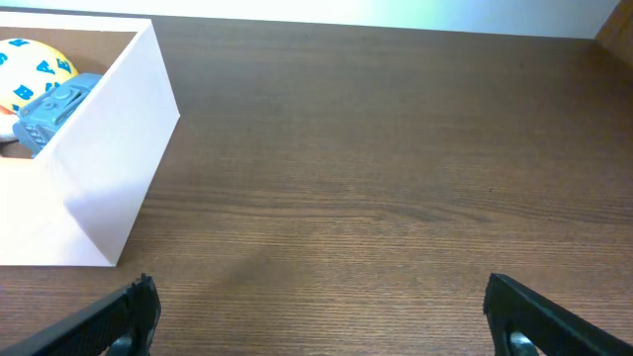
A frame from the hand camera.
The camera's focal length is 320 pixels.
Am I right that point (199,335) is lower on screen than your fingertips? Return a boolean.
true

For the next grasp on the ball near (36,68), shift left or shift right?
left

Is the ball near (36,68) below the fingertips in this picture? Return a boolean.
false

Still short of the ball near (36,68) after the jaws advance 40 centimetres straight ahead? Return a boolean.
false

